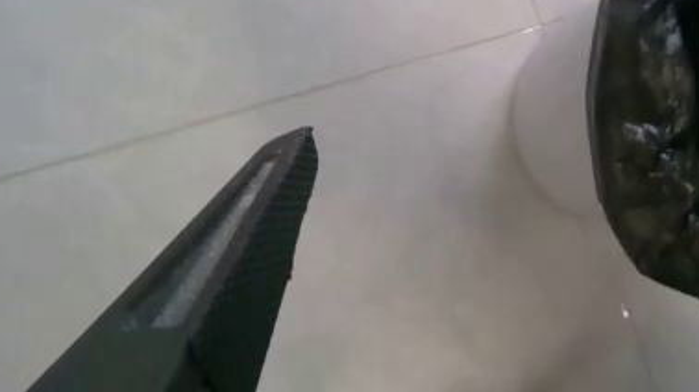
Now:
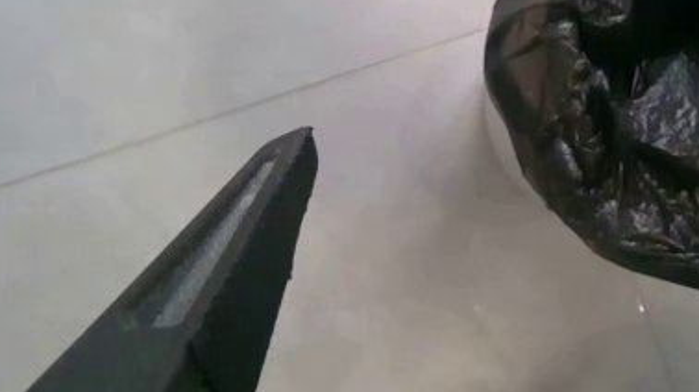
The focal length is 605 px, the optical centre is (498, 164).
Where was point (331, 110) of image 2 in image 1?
[343, 112]
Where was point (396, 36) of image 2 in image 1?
[403, 43]
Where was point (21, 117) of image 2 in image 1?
[31, 109]
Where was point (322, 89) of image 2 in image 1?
[329, 93]
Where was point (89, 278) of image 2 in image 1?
[93, 270]
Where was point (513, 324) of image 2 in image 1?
[504, 327]
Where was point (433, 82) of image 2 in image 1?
[437, 89]
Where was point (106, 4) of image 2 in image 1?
[119, 1]
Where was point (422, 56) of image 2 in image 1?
[427, 64]
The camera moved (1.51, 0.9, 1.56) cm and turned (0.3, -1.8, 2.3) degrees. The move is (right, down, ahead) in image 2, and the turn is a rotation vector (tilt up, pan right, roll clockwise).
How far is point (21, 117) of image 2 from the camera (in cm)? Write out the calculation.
Match in image 1: (31, 109)
Lens distortion: too large to triangulate
Depth ≈ 41.7 cm
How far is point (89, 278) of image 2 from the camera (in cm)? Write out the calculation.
Match in image 1: (93, 270)
Lens distortion: small
Without the rotation = (93, 270) rotated by (-0.3, 1.8, -2.3) degrees = (124, 287)
Shift in x = 124 - 89 = 35 px
Pixels from centre = 124 - 498 = -374 px
Depth = (focal length * move right - pixels from centre * move ahead) / shift = (605 * 1.51 - (-374) * 1.56) / 35 = (913.55 - (-583.44)) / 35 = 1496.99 / 35 = 42.8 cm
